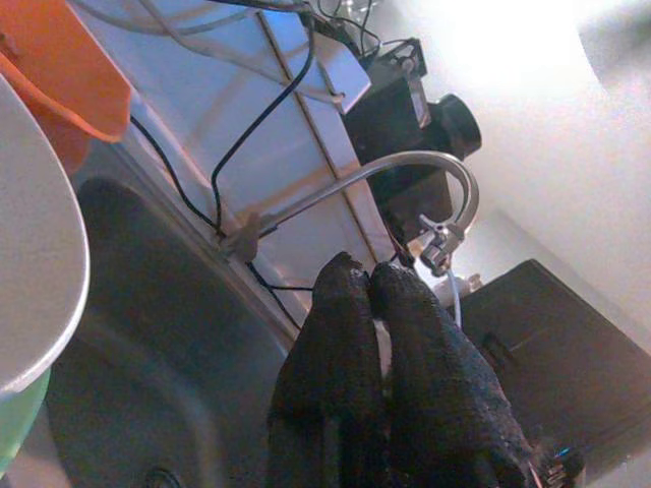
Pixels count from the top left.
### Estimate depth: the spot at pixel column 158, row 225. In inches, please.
It's about 18.4 in away.

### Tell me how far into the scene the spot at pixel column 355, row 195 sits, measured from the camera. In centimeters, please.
Its depth is about 62.0 cm.

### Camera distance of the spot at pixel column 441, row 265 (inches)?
The depth is 18.4 in.

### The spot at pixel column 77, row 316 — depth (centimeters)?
I'd estimate 13.3 cm.

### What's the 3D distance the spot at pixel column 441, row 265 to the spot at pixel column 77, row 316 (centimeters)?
About 39.5 cm, straight-line.

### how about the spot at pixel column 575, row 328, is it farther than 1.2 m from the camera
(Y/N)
N.

